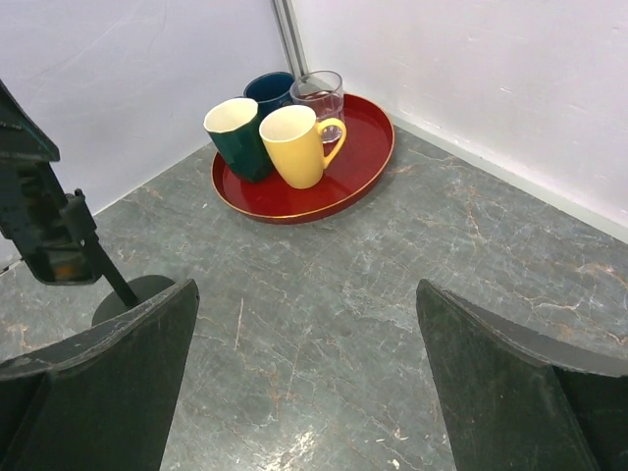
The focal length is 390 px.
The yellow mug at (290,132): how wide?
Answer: 0.11 metres.
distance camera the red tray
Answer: 0.59 metres.
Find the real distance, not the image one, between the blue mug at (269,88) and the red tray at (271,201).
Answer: 0.21 metres.
